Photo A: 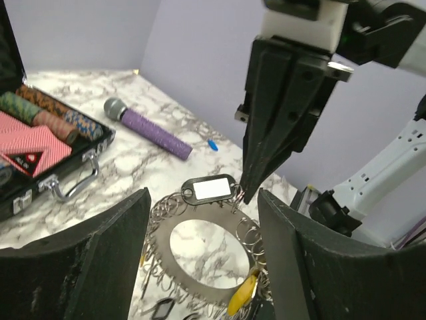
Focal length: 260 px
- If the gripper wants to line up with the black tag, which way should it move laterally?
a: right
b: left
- b
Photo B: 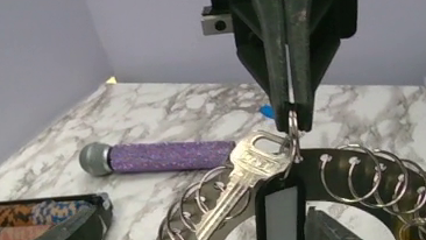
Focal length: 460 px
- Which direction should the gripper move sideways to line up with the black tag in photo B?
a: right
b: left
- a
